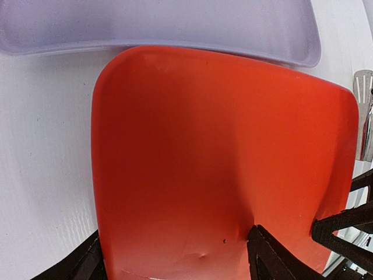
Query: Compute the x-y correction (end-effector frame, no approach) needed to point the gripper at the lid at pixel (x=222, y=152).
(A) 0.017 m right, 0.047 m up (B) 0.017 m right, 0.047 m down
Result: (A)
Query: Would the gripper still be short of the lid at pixel (x=222, y=152) after advancing 0.02 m in the direction it points?
(A) Yes (B) No
Result: (B)
